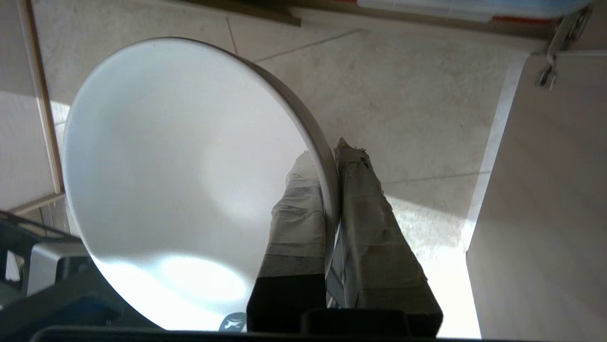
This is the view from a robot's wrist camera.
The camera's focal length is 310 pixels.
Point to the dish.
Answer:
x=180, y=180
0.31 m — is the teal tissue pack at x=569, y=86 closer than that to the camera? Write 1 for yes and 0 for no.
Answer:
I can't find the teal tissue pack in this picture.
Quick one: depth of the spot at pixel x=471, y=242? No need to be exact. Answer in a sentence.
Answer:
The depth at the spot at pixel x=471, y=242 is 0.63 m.
